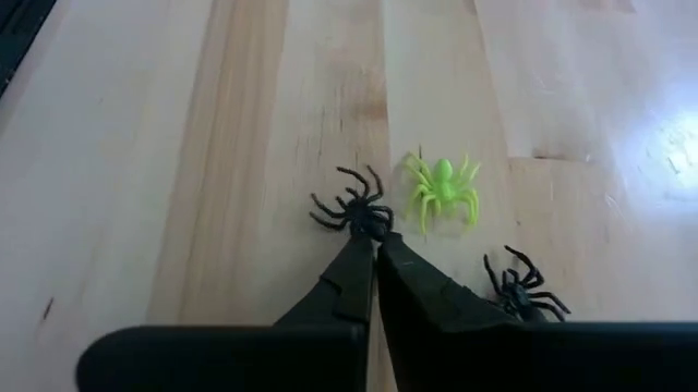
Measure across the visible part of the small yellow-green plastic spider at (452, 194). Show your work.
Actual size ~ 2.2 cm
Edges: (413, 193), (477, 195)
Size in pixels = sqrt((477 - 413)**2 + (195 - 193)**2) = 64 px
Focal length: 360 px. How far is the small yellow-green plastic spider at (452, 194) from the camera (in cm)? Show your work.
Distance from the camera = focal length * actual size / size in pixels = 360 * 2.2 / 64 = 12.4 cm
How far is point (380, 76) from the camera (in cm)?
14.5
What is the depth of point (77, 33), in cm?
14.1
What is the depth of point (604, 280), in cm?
11.5
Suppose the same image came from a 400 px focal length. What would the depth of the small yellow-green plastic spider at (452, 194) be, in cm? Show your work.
Distance from the camera = focal length * actual size / size in pixels = 400 * 2.2 / 64 = 13.8 cm
